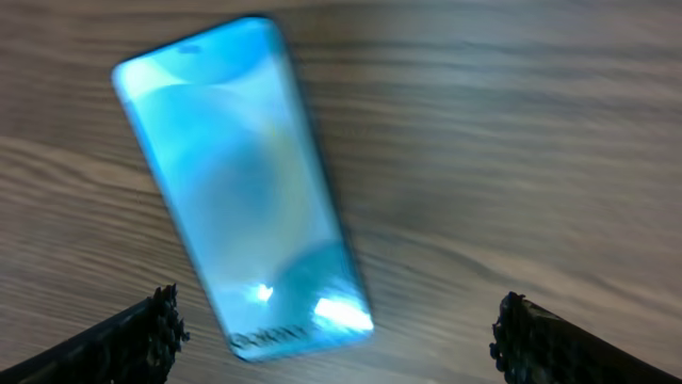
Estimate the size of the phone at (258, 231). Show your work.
Actual size ≈ 15.7 cm
Endpoints: (189, 37), (302, 352)
Apparent size = sqrt((302 - 189)^2 + (352 - 37)^2) = 335 px
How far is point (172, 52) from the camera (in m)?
0.145
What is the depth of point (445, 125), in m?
0.154
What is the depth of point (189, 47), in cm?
14.4
